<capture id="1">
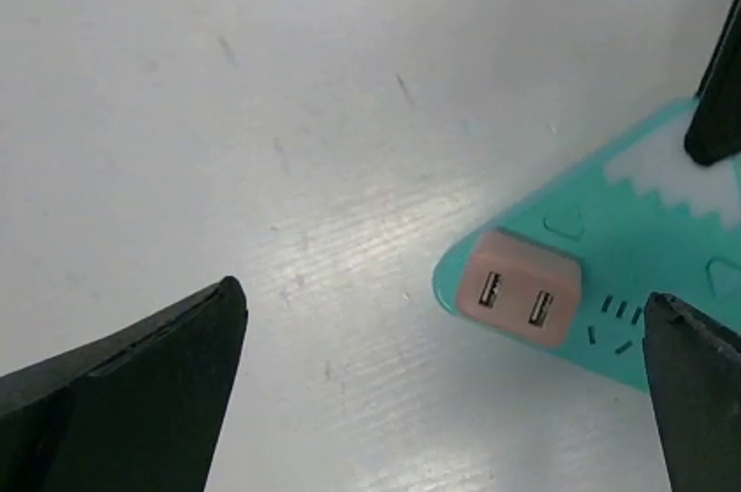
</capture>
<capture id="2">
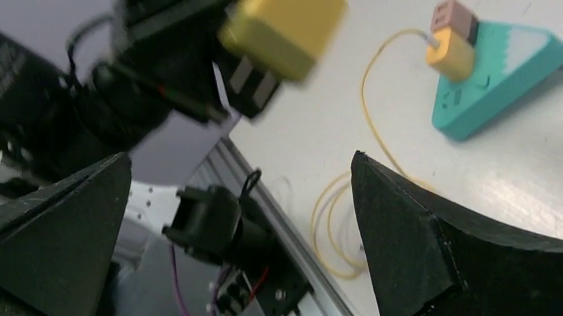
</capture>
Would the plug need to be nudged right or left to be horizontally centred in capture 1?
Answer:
Left.
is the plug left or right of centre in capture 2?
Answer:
Right.
